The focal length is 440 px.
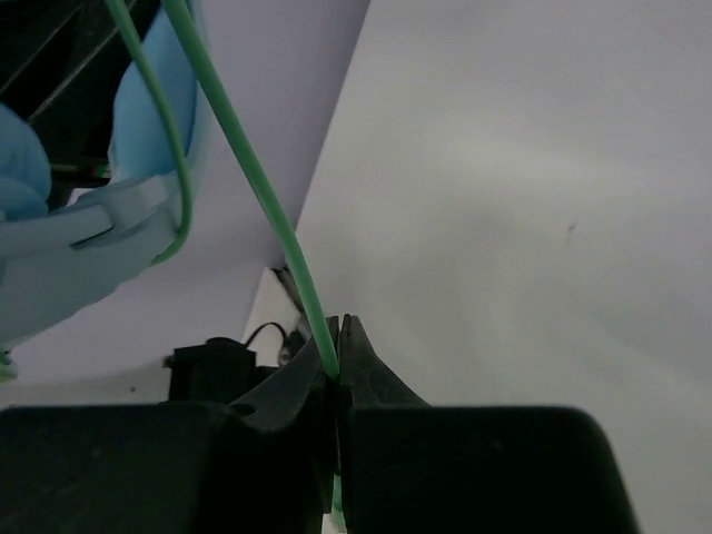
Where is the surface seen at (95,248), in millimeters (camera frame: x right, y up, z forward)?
(-71, 6, 117)

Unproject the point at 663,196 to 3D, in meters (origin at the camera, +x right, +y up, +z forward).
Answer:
(0.148, 0.036, 0.211)

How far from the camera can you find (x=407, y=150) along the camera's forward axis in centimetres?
42.4

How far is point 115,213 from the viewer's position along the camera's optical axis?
0.120m

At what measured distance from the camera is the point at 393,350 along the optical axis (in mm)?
382

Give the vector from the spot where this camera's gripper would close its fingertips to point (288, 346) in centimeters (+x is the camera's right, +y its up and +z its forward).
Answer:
(-8.7, -8.1, 43.1)

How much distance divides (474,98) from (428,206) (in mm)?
93

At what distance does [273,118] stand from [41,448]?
26.01 inches

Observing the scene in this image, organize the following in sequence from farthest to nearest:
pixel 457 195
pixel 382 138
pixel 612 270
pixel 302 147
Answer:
1. pixel 302 147
2. pixel 382 138
3. pixel 457 195
4. pixel 612 270

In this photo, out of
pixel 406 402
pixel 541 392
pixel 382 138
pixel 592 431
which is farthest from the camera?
pixel 382 138

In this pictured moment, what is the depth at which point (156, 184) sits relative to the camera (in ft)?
0.428

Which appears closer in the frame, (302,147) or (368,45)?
(368,45)

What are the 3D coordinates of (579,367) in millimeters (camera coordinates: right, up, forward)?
(117, -52, 232)

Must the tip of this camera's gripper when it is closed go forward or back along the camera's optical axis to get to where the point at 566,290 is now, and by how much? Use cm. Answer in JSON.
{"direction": "forward", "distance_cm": 9.8}

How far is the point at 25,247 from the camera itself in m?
0.105

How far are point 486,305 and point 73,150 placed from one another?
0.247 m

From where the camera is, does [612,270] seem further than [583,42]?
No

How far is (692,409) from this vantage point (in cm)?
18.5

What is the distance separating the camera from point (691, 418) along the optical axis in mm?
184

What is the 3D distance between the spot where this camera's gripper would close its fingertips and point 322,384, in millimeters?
60

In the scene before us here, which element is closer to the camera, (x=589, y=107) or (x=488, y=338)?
(x=589, y=107)

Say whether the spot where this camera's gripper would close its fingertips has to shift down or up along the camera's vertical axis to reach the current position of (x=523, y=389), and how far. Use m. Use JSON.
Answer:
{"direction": "down", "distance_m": 0.052}

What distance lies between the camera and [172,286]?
685 millimetres

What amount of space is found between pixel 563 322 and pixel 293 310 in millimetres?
401

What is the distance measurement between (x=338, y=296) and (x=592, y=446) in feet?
1.532

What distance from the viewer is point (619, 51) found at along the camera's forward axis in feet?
0.807

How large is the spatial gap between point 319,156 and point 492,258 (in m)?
0.396
